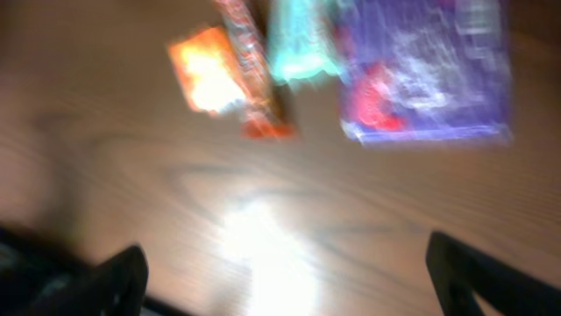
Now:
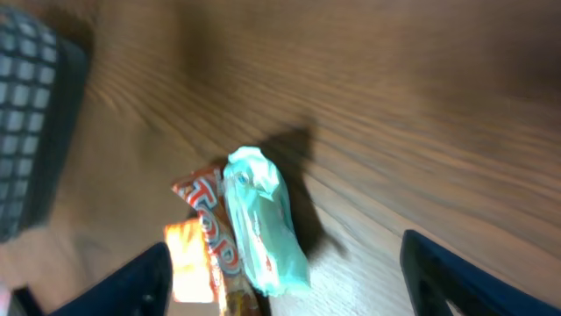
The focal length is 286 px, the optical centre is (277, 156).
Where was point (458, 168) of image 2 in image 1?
out of view
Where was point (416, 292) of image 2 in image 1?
on the gripper
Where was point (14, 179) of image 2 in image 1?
out of view
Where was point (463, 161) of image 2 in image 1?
out of view
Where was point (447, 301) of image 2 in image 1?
on the gripper
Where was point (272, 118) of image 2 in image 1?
out of view
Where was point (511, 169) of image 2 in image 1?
out of view
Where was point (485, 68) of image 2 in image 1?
out of view
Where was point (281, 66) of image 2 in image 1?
out of view
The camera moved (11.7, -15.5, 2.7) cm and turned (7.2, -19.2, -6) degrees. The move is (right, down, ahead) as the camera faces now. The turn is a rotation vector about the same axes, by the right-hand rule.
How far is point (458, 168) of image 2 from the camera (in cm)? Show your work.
Same point in image 1: out of view, so can't triangulate
Depth by eye ≈ 18.3 cm
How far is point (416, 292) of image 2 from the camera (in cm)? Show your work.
Same point in image 1: it moves with the camera, so can't triangulate
Depth by eye ≈ 8.4 cm
